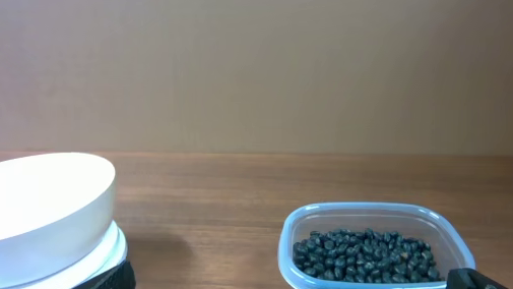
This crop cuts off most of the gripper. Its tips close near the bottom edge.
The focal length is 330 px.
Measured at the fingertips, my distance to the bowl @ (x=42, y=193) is 407 mm.
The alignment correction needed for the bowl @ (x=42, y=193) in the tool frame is 295 mm to the left and 119 mm down.
